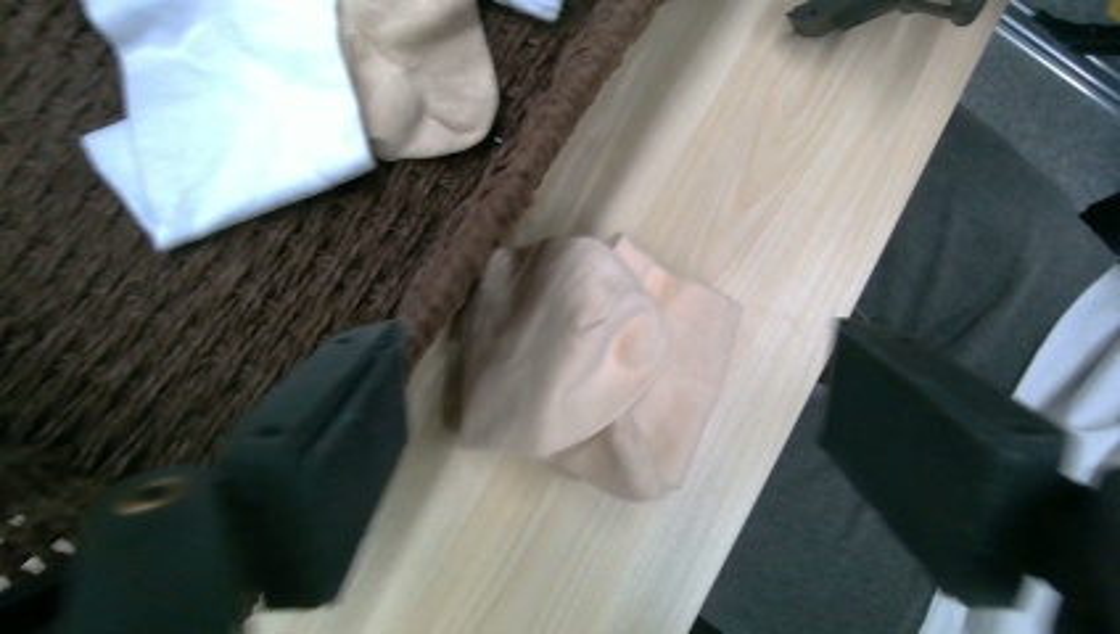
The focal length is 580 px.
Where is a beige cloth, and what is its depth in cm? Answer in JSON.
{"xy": [600, 336], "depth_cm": 20.1}
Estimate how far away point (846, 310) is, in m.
0.268
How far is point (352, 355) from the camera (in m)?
0.082
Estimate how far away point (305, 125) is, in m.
0.209
